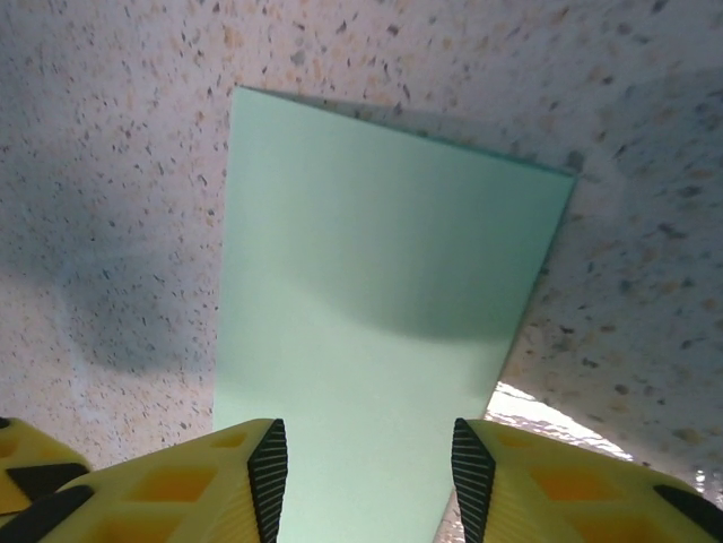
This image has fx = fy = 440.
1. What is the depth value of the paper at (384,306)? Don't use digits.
Five inches
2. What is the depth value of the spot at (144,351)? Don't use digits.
Eight inches
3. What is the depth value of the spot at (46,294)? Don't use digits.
Nine inches
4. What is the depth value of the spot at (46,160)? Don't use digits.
Eight inches
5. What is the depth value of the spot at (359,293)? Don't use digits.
Five inches
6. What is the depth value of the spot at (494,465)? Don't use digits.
Three inches
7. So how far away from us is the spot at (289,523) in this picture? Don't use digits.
Seven inches
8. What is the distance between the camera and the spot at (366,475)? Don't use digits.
Five inches
